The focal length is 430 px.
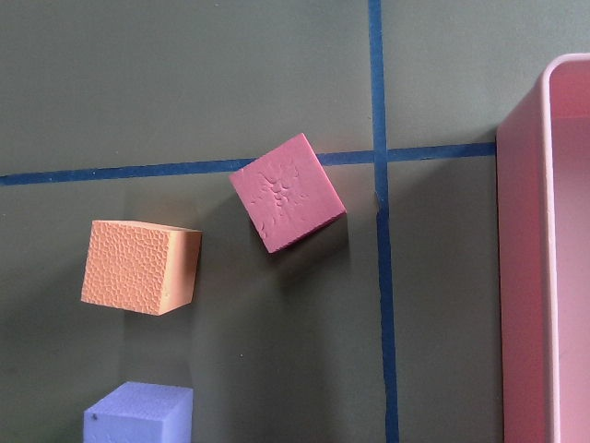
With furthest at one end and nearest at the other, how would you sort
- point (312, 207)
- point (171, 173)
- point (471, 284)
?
point (171, 173)
point (471, 284)
point (312, 207)

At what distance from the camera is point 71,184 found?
375mm

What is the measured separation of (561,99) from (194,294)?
0.31 meters

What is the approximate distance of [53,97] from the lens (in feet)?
1.24

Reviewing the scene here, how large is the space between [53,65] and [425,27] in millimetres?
323

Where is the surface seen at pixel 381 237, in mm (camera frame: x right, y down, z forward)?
(68, 14, 339)

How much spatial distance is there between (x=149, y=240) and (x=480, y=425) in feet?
0.94

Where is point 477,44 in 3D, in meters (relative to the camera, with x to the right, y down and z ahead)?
(0.142, -0.137, 0.332)

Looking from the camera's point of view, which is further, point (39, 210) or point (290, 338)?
point (39, 210)

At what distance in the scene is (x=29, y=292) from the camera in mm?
379

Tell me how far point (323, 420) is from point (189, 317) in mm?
138

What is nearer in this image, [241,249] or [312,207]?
[312,207]

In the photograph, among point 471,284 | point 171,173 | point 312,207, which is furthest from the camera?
point 171,173

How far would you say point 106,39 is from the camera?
1.224 ft

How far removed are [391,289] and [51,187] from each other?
1.007ft

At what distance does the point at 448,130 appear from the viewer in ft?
1.10

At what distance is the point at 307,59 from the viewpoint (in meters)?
0.35

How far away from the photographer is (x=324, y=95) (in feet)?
1.14

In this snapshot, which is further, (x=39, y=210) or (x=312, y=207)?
(x=39, y=210)

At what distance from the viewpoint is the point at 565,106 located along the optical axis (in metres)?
0.30

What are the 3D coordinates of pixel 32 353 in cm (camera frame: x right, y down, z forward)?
(-23.4, 11.8, 37.8)

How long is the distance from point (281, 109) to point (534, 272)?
0.721ft

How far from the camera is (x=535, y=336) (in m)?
0.25
